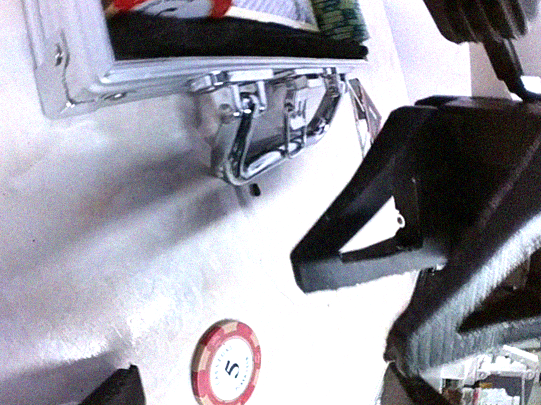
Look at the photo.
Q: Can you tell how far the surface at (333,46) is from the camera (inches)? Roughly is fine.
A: About 7 inches.
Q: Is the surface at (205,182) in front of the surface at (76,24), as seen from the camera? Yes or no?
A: No.
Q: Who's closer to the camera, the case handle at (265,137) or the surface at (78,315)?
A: The surface at (78,315).
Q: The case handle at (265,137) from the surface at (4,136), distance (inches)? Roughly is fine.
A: About 4 inches.
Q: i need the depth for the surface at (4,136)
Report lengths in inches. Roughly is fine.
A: About 3 inches.
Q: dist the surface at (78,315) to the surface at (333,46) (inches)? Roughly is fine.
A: About 6 inches.
